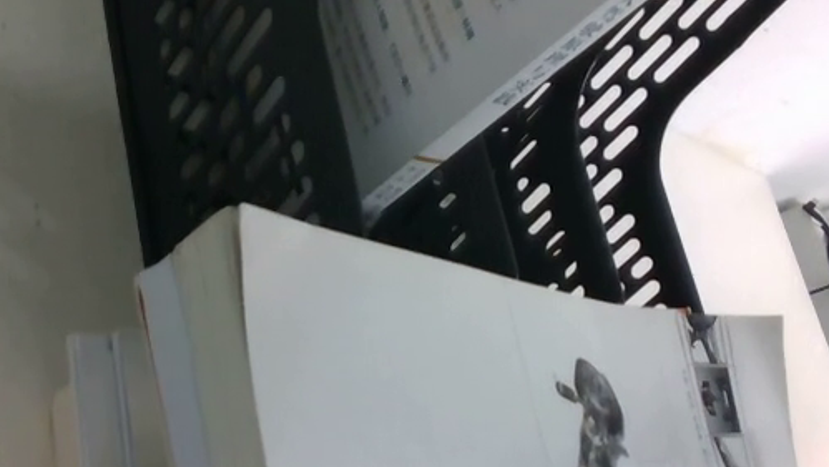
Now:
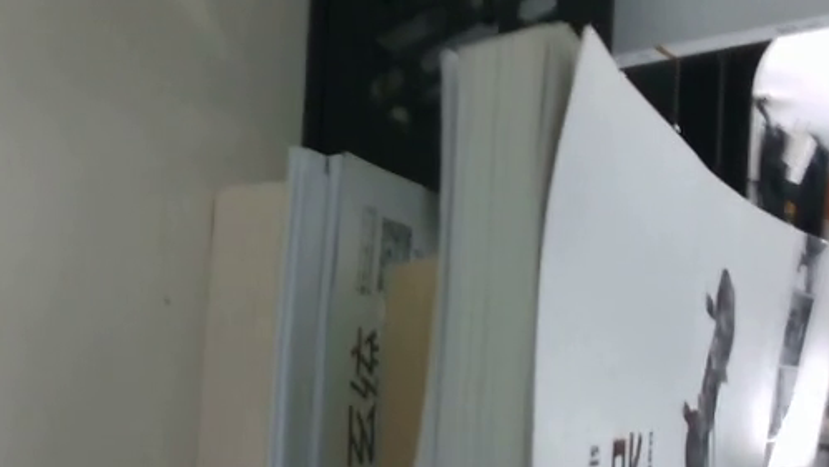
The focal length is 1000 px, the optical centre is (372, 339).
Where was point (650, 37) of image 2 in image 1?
[407, 149]
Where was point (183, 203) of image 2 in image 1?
[10, 418]
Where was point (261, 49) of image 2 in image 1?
[85, 271]
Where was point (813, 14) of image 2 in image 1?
[509, 75]
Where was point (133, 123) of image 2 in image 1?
out of view
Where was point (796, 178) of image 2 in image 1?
out of view
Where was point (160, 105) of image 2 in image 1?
out of view
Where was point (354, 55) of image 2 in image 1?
hidden
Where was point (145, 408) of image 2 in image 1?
out of view
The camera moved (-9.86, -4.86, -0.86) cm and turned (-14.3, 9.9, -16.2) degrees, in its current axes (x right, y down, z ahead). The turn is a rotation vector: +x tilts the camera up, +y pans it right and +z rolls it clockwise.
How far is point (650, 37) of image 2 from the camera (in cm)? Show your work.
Match in image 1: (407, 149)
Lens distortion: small
Corrected for the turn = (407, 149) rotated by (14.3, -9.9, 16.2) degrees = (324, -133)
Disparity in x = 324 - 650 = -326 px
Pixels from centre = 324 - 372 = -48 px
Depth = (focal length * move right - pixels from centre * move ahead) / disparity = (1000 * (-9.86) - (-48) * (-0.86)) / (-326) = (-9860 - 41.28) / (-326) = -9901.28 / (-326) = 30.4 cm
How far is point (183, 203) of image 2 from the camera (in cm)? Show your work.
Match in image 1: (10, 418)
Lens distortion: small
Corrected for the turn = (10, 418) rotated by (14.3, -9.9, 16.2) degrees = (-183, 22)
Disparity in x = -183 - 183 = -366 px
Pixels from centre = -183 - 372 = -555 px
Depth = (focal length * move right - pixels from centre * move ahead) / disparity = (1000 * (-9.86) - (-555) * (-0.86)) / (-366) = (-9860 - 477.3) / (-366) = -10337.3 / (-366) = 28.2 cm
